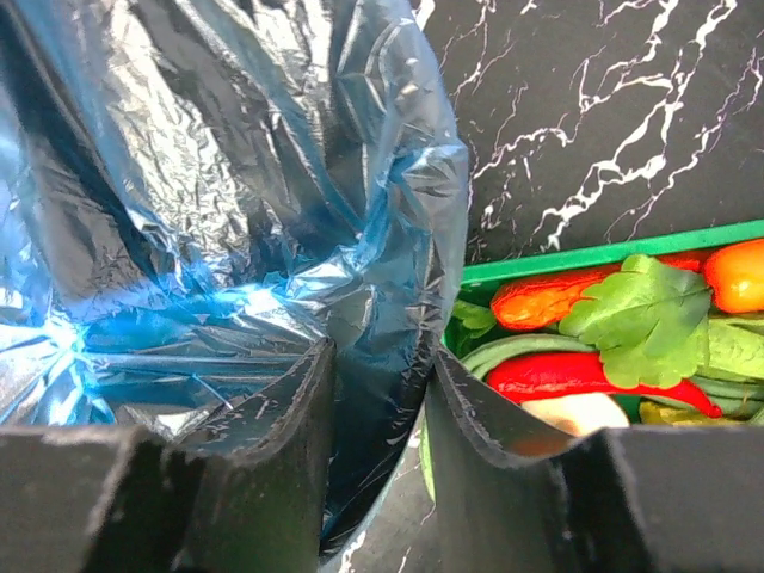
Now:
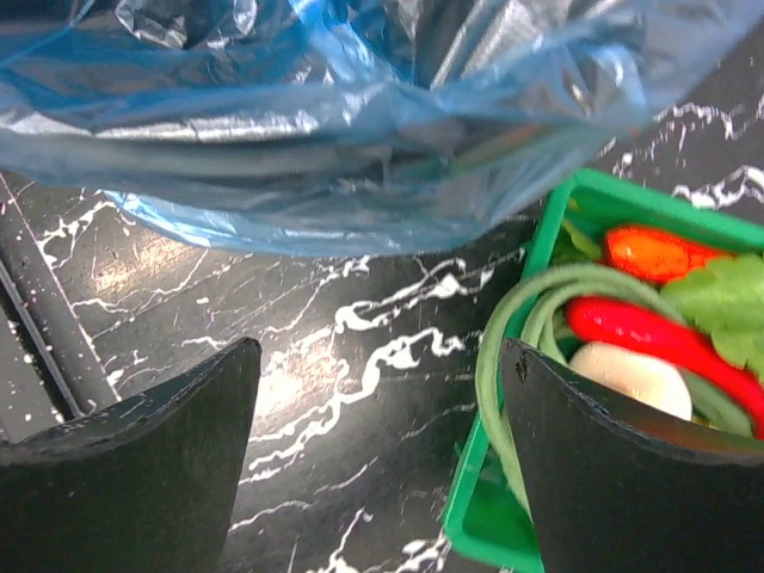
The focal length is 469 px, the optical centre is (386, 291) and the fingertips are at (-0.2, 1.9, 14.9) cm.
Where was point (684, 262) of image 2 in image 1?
[563, 301]
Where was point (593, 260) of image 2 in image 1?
[488, 335]
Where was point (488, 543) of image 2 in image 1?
out of view
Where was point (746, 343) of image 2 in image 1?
[637, 356]
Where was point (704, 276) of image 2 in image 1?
[586, 303]
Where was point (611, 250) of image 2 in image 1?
[500, 318]
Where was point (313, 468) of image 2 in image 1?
out of view
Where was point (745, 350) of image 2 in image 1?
[637, 364]
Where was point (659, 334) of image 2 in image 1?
[567, 374]
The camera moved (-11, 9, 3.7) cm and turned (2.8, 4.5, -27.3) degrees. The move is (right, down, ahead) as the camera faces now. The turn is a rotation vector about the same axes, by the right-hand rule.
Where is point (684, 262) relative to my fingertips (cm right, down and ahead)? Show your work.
Same point in image 1: (563, 301)
Lens distortion: small
Corrected for the turn = (563, 301) rotated by (-2.8, -4.5, 27.3) degrees = (495, 393)
Disparity in x = 495 - 684 = -189 px
Pixels from centre = 495 - 386 = 109 px
Depth = (focal length · move right - pixels from centre · move ahead) / disparity = (469 · (-11) - 109 · 3.7) / (-189) = (-5159 - 403.3) / (-189) = -5562.3 / (-189) = 29.4 cm
Right of the camera ≈ 18.9 cm
Down from the camera ≈ -1.9 cm
Offset = (right, down, depth) - fingertips = (18.9, -1.9, 29.4) - (-0.2, 1.9, 14.9) = (19.1, -3.8, 14.5) cm
Would closing now pinch that exact spot? no
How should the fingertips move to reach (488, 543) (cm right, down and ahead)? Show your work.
Same point in image 1: out of view, so can't triangulate
Depth ≈ 28.2 cm
Right of the camera ≈ 6.2 cm
Down from the camera ≈ 15.3 cm
Offset = (right, down, depth) - fingertips = (6.2, 15.3, 28.2) - (-0.2, 1.9, 14.9) = (6.4, 13.4, 13.3) cm
Would closing now pinch that exact spot? no
